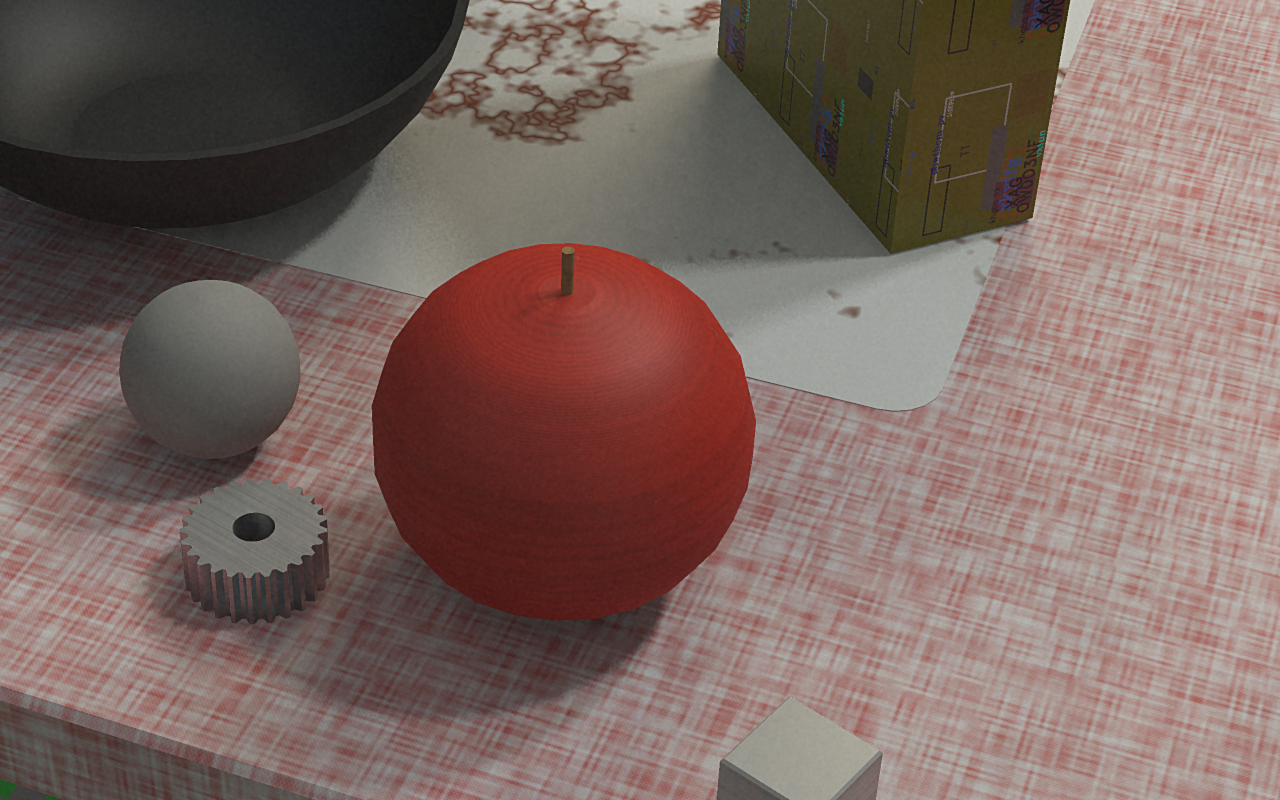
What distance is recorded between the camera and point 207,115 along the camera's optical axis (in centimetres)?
65.8

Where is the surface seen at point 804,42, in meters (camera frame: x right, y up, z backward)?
(0.043, 0.093, -0.644)

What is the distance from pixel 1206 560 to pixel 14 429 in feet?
0.884

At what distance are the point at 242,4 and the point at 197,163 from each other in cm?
12.6

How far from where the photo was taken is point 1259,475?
570 mm

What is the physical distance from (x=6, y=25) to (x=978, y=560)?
0.301 m

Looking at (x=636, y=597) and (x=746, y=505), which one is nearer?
(x=636, y=597)

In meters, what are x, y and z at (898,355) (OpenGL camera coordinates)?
(0.062, 0.011, -0.598)

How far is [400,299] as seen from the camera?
23.93 inches

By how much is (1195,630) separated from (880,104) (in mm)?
159

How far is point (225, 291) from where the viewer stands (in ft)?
1.784

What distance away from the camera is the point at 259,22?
2.238 feet

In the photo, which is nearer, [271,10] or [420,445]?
[420,445]

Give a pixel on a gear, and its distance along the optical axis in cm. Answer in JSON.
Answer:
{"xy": [255, 551], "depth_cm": 51.8}

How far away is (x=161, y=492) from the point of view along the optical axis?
1.808ft

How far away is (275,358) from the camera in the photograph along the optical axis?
0.542m

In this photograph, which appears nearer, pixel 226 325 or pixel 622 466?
pixel 622 466

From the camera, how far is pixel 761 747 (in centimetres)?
47.1
